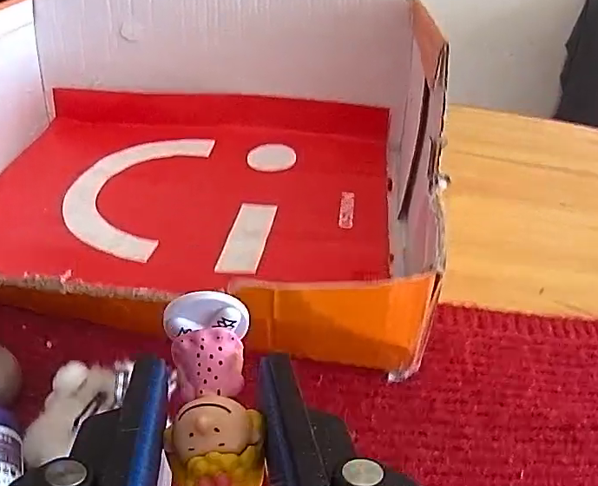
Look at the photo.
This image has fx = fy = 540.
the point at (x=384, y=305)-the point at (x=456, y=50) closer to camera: The point at (x=384, y=305).
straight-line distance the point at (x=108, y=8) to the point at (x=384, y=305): 290mm.
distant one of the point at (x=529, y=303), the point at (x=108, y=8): The point at (x=108, y=8).
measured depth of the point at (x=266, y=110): 366mm.
